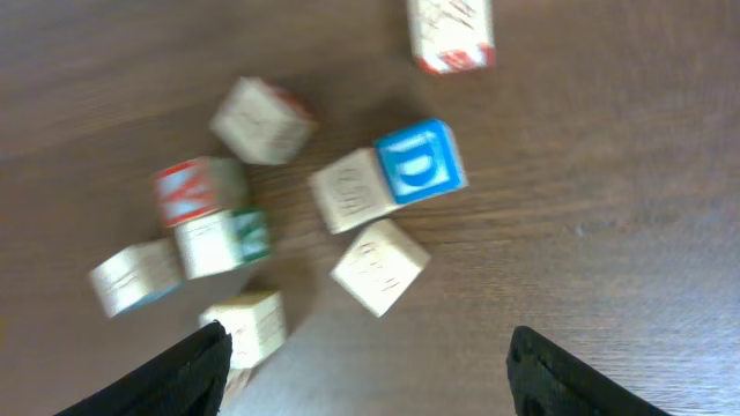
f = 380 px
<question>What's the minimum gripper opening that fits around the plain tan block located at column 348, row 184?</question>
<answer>3.3 centimetres</answer>
